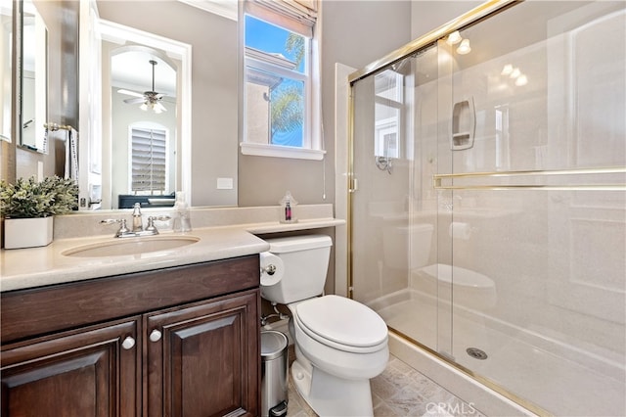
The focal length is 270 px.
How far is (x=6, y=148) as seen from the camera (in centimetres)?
94

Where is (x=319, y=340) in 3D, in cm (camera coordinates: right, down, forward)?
(3, 56, 113)

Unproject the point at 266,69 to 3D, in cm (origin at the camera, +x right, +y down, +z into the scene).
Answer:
(-30, -91, 175)

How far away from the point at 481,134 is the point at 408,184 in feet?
1.95

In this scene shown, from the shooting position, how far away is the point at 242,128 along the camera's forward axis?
5.16 ft

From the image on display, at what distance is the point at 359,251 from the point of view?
2.07m

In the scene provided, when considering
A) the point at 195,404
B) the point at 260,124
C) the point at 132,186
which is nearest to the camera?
the point at 195,404

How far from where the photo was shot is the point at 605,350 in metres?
1.40

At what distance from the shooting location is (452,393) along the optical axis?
138 cm

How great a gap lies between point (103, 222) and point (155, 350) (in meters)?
0.70

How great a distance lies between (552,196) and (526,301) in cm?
67

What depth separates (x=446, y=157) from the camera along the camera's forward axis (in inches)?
79.1

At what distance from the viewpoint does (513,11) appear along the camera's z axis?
5.24 ft

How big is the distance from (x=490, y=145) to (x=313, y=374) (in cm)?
183

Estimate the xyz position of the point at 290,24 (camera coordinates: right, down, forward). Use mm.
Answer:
(-152, -1215, 1771)

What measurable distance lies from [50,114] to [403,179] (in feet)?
6.83

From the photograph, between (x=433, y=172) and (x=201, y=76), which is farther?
(x=433, y=172)

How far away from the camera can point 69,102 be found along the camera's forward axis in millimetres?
1187

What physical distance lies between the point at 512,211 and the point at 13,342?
7.65ft

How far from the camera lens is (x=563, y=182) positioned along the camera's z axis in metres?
1.54

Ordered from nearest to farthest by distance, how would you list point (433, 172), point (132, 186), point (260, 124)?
point (132, 186)
point (260, 124)
point (433, 172)

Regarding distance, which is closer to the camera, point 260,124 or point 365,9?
point 260,124

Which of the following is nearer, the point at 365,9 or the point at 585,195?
the point at 585,195
